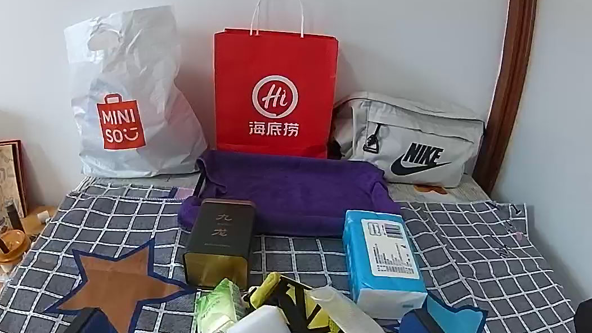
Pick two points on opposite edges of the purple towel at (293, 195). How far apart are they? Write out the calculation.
True size ≈ 35.3 cm
Edges: (195, 190), (395, 202)
Size in the image = sqrt((395 - 195)^2 + (202 - 190)^2) = 200 px
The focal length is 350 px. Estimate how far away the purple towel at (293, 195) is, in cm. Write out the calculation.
Distance = focal length * true size / size in the image = 350 * 35.3 / 200 = 61.8 cm
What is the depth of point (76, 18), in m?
0.615
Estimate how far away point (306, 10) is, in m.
0.637
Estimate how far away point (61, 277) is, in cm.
42.1
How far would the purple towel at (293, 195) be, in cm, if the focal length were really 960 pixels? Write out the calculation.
Distance = focal length * true size / size in the image = 960 * 35.3 / 200 = 169.4 cm
